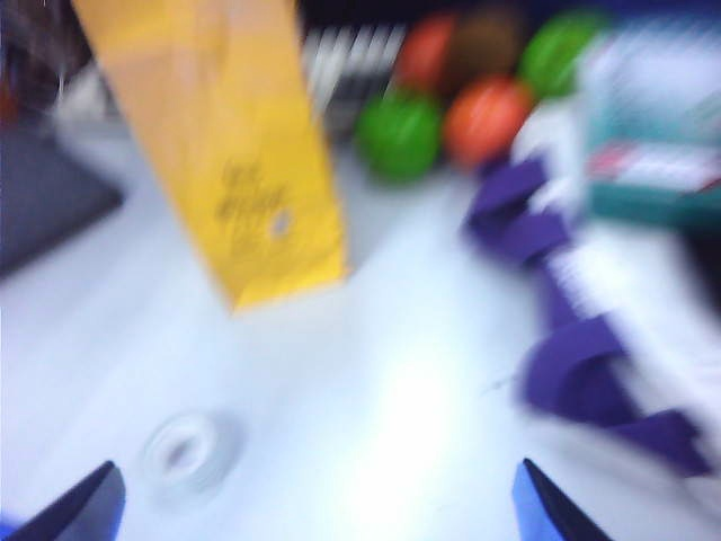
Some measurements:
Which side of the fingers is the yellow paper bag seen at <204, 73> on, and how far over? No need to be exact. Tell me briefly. 8cm to the left or so.
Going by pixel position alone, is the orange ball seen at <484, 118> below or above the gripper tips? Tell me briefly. The orange ball seen at <484, 118> appears above the gripper tips in the photo.
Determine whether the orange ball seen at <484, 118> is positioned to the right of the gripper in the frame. yep
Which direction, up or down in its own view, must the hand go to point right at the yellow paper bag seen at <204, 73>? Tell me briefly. Move up in the image.
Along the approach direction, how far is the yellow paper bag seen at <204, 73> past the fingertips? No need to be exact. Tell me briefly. About 21cm along the axis.
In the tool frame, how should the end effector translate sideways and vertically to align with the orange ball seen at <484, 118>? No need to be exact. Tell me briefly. Shift 10cm to the right and 4cm down.
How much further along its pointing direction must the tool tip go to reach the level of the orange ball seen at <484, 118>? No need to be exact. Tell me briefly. Approximately 37cm.
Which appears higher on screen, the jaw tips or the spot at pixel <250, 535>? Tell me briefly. The jaw tips are higher in the image.
